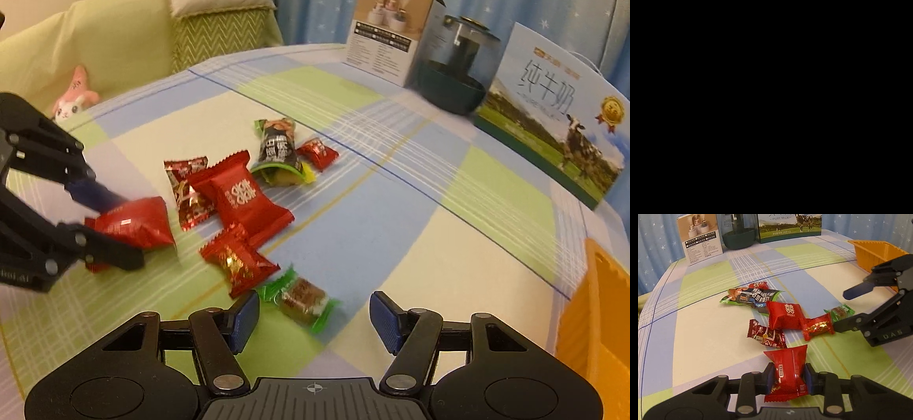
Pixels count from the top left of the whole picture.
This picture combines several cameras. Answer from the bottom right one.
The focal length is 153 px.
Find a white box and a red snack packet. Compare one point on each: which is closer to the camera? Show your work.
White box: pixel (700, 234), depth ≈ 36.0 cm
Red snack packet: pixel (788, 363), depth ≈ 14.2 cm
Compare the depths: 14.2 < 36.0
Answer: red snack packet
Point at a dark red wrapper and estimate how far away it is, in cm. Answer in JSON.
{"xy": [766, 334], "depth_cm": 18.4}
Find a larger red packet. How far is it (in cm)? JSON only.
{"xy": [784, 315], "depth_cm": 19.3}
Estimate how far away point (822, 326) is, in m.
0.20
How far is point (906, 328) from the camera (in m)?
0.11
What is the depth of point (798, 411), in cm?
6.0
